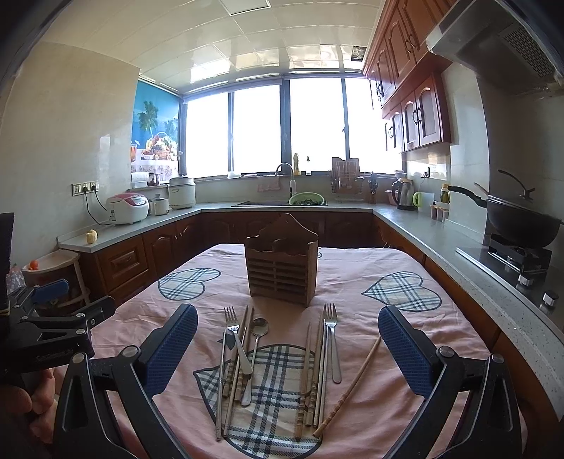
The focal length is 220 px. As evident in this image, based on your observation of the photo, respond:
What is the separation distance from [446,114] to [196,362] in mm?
1441

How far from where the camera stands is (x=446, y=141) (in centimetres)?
83.3

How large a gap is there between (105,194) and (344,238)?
1.964 metres

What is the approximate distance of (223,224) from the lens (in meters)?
1.794

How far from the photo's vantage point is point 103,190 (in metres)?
1.215

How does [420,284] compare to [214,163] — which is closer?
[420,284]

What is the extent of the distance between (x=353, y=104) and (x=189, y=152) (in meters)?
2.088

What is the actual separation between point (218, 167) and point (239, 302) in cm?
232.9

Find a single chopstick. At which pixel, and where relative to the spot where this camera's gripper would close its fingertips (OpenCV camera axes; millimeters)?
[349,385], offset (88, 163, 117)

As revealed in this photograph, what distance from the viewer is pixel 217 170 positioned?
2443mm

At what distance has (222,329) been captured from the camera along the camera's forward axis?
14.66 inches

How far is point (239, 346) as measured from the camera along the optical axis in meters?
0.328

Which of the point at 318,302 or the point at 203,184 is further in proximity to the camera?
the point at 203,184

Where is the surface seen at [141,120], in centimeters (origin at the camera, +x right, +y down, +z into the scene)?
(-146.9, -124.1, 159.0)

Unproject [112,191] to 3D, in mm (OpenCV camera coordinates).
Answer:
(-1408, -414, 1316)

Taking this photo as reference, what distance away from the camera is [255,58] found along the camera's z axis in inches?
61.87

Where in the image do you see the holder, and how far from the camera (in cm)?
(280,267), 45.3 cm

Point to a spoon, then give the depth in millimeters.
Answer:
(259,326), 366 millimeters

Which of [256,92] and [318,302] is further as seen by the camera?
[256,92]

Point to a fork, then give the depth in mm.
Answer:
(238, 341), 340 mm

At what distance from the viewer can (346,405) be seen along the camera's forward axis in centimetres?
21.1
